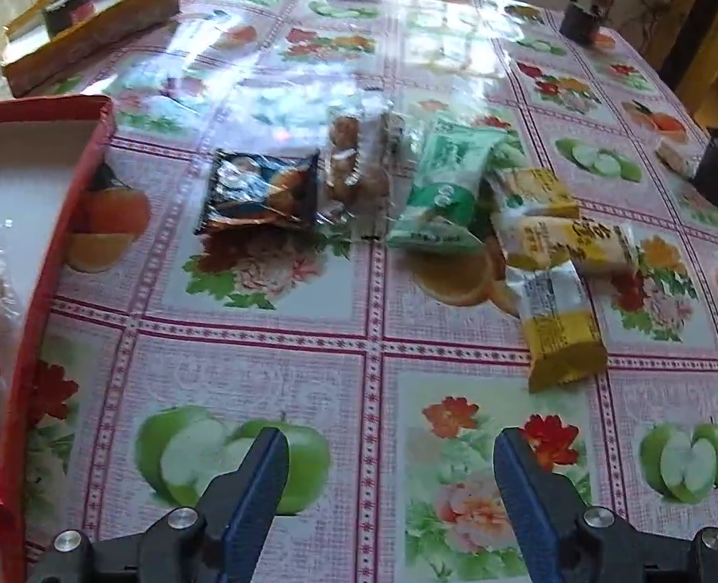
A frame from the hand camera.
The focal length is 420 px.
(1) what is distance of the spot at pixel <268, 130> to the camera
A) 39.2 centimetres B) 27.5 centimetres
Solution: B
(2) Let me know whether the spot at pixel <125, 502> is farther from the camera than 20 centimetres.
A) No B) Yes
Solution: A
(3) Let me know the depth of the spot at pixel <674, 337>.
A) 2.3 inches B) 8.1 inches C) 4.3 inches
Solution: B
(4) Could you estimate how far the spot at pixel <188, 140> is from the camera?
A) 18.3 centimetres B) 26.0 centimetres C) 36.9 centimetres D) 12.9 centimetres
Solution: B
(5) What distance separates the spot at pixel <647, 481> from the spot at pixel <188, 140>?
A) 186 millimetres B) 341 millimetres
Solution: B
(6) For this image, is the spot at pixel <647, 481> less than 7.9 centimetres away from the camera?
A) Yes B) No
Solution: B
